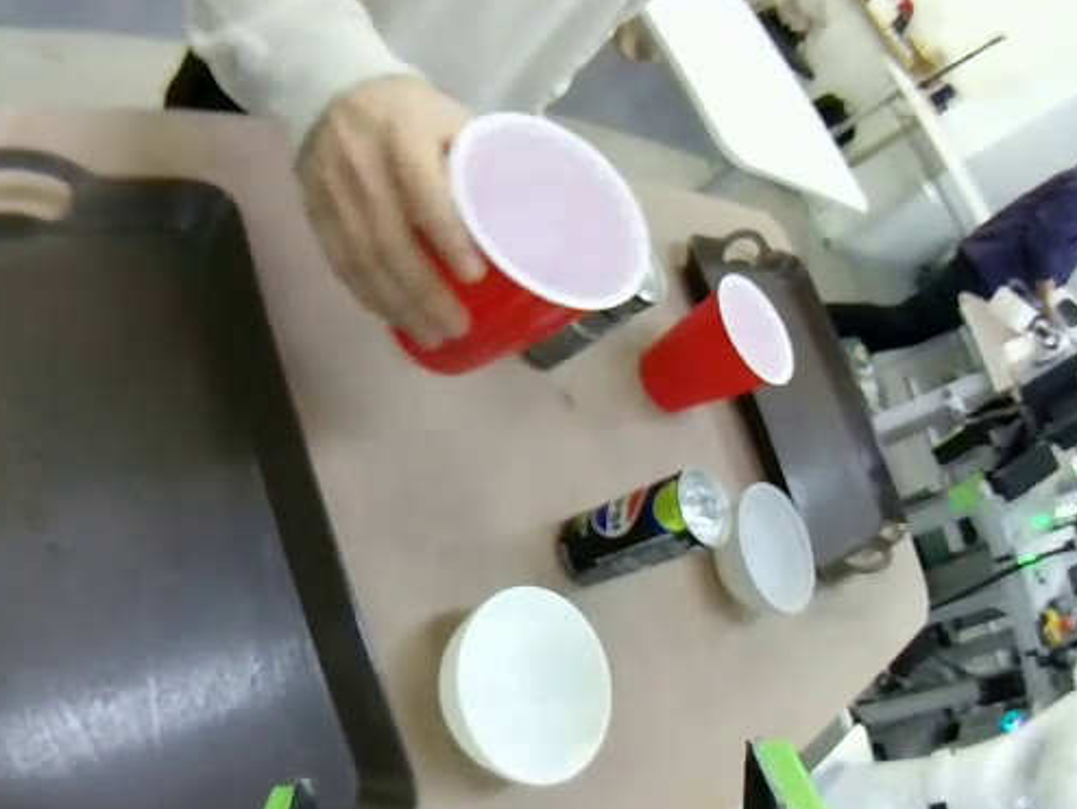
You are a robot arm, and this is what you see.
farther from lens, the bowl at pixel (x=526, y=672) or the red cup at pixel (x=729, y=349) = the red cup
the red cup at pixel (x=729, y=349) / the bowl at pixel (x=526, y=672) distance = 30.7 centimeters
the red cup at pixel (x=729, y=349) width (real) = 7.9 centimeters
